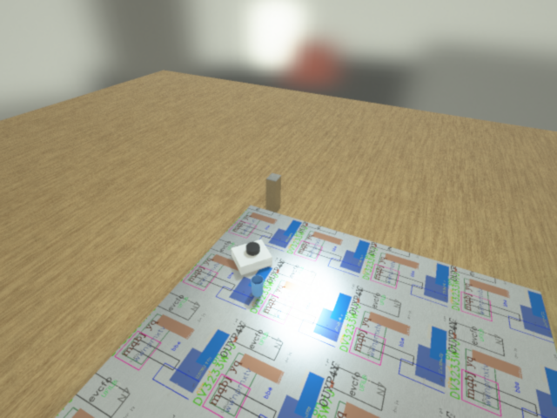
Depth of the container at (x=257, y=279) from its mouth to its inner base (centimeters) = 6
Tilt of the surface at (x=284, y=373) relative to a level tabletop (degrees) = 0
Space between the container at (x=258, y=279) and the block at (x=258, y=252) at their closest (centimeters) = 7
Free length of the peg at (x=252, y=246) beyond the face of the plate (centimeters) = 2
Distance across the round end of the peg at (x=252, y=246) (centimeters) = 5
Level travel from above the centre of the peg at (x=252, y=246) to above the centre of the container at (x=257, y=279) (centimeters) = 14
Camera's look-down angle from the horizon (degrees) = 37
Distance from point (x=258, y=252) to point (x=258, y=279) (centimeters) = 11
